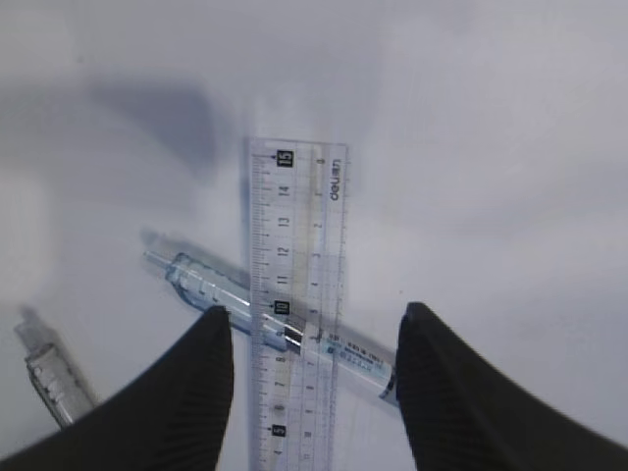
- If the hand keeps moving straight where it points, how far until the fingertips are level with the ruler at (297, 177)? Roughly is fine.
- about 0.04 metres
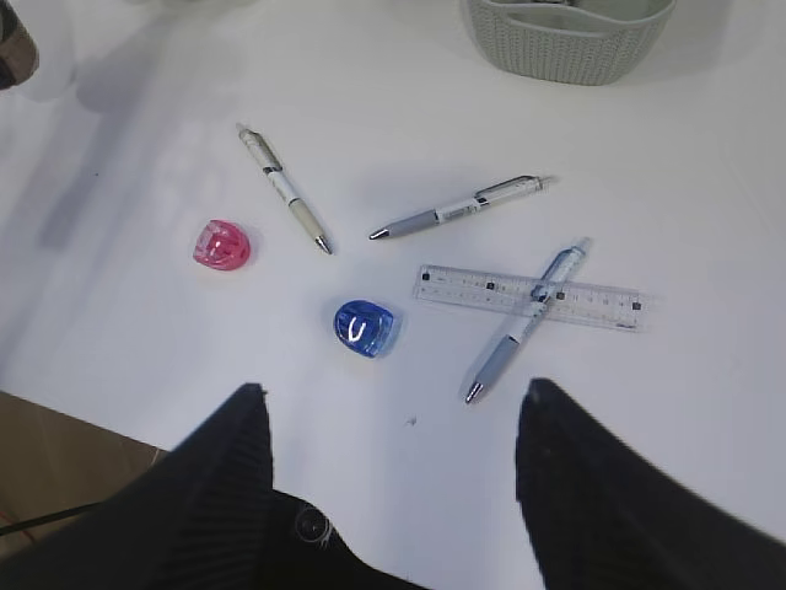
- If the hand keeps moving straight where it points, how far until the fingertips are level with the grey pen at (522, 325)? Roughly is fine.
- about 0.27 metres
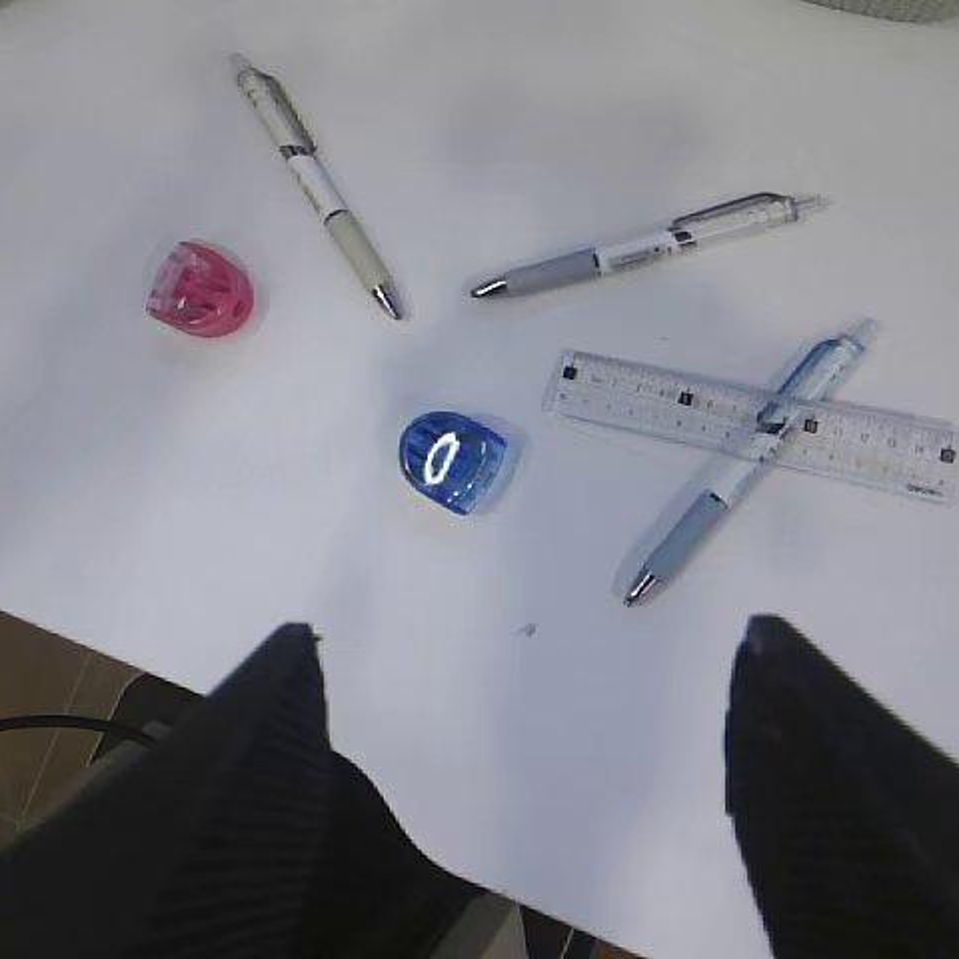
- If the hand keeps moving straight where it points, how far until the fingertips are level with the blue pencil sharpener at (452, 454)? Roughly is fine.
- about 0.26 metres
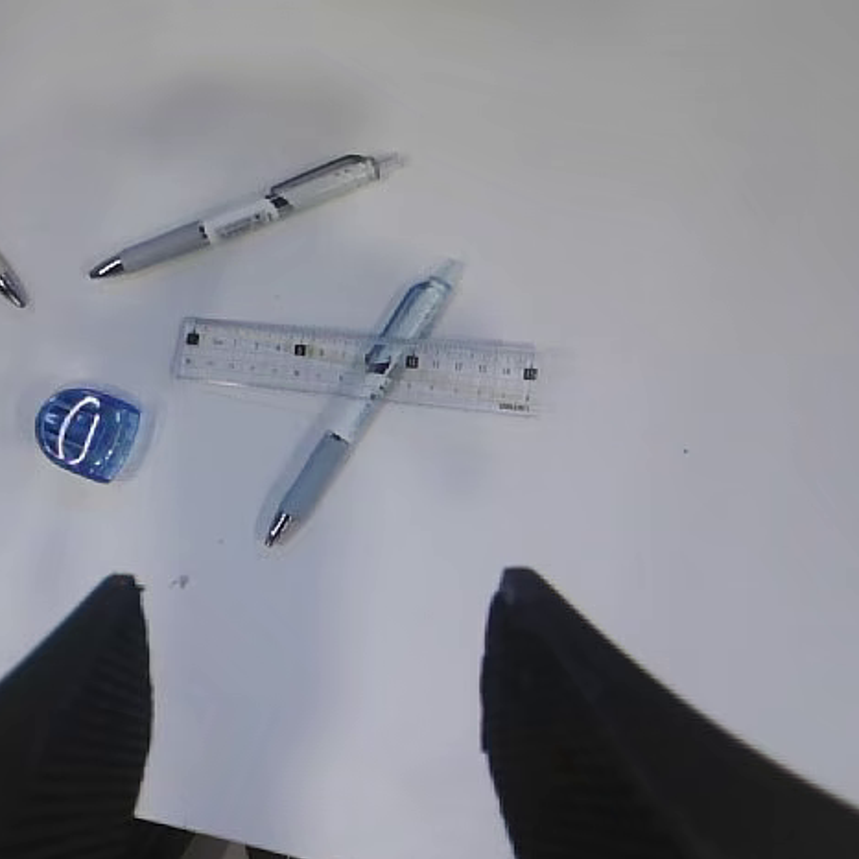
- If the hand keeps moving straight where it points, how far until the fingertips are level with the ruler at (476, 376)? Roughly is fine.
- about 0.26 metres
